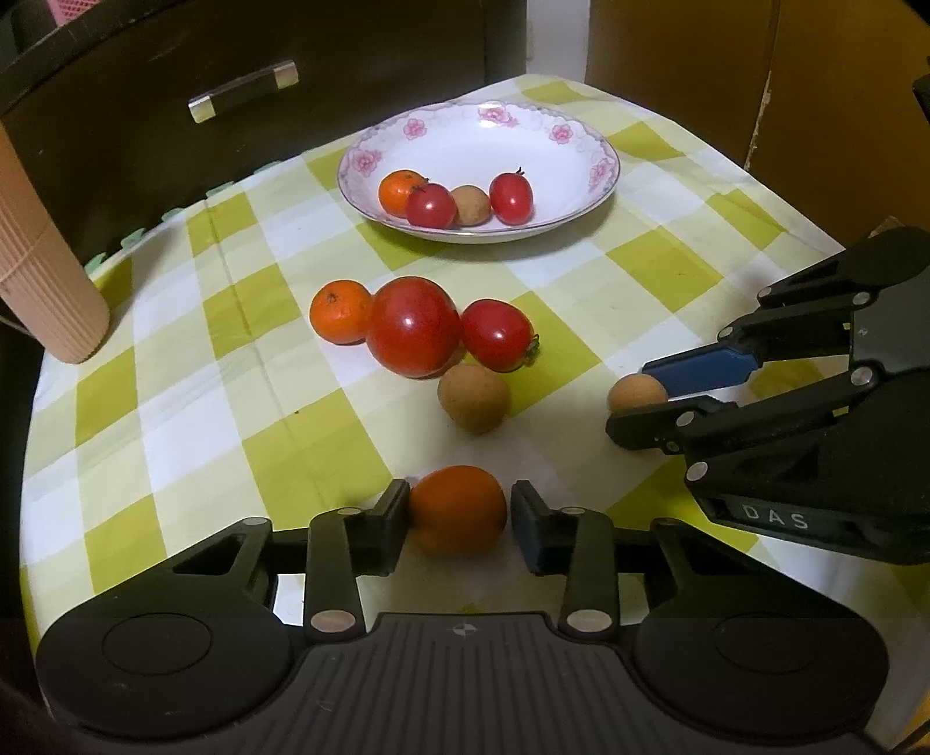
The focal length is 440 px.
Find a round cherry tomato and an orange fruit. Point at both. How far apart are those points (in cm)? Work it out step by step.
Round cherry tomato: at (414, 331), depth: about 17.5 cm
Orange fruit: at (457, 504), depth: about 13.4 cm
Gap in the image plane: about 6.3 cm
Depth gap = 17.5 - 13.4 = 4.1 cm
Distance = sqrt(gap in the image plane^2 + depth gap^2) = sqrt(6.3^2 + 4.1^2) = 7.5 cm
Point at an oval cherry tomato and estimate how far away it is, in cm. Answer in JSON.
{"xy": [511, 192], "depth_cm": 22.9}
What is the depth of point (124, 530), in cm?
15.6
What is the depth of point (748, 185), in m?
0.28
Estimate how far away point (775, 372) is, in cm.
19.1
